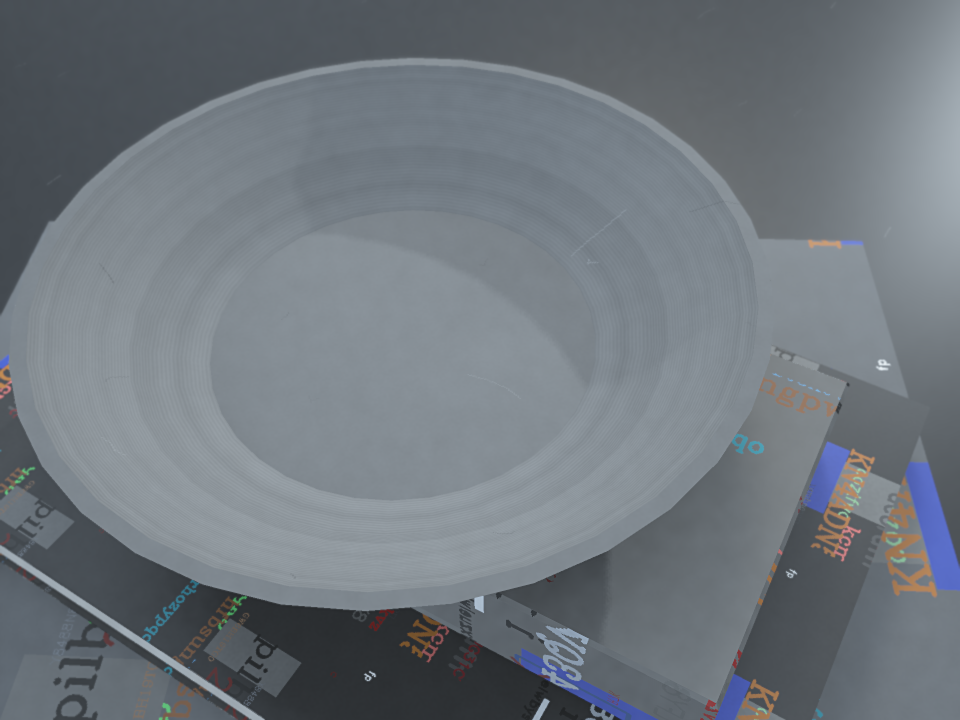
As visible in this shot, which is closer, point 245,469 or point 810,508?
point 245,469

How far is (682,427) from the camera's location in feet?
0.55

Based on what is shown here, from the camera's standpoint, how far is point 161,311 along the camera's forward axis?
7.97 inches

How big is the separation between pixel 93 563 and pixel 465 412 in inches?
3.39

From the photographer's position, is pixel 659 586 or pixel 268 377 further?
pixel 268 377

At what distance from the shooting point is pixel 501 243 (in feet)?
0.73

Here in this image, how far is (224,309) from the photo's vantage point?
8.28 inches

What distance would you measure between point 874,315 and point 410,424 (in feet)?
0.49

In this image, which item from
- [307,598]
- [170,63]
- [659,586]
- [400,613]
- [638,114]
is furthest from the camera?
[170,63]

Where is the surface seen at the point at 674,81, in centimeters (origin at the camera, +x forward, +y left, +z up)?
(39.1, -7.9, 11.3)

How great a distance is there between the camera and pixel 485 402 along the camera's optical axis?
7.58 inches

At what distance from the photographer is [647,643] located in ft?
0.54

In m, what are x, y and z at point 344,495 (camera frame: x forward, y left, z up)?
(0.179, 0.025, -0.025)

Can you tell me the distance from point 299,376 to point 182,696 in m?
0.07

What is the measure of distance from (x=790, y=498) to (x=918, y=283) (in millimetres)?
166

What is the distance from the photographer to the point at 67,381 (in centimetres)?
17.6

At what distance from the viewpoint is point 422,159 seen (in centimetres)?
23.3
